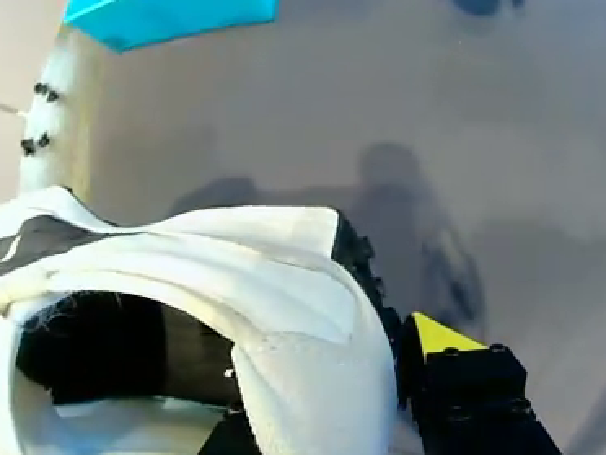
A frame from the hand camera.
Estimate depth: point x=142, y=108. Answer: Estimated at 463 millimeters.
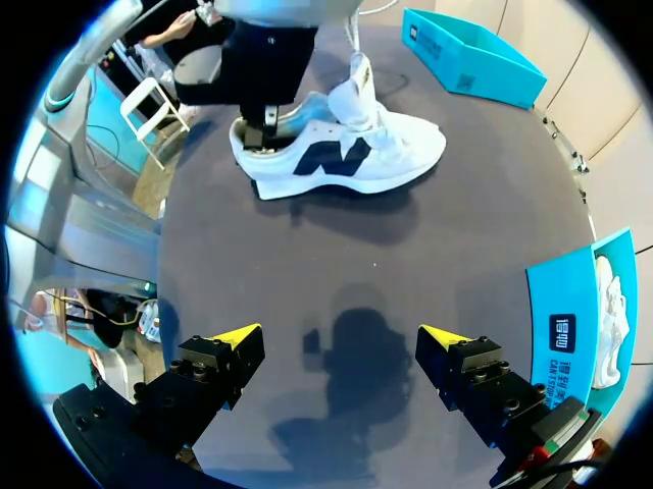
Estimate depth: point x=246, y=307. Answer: Estimated at 274 millimeters.
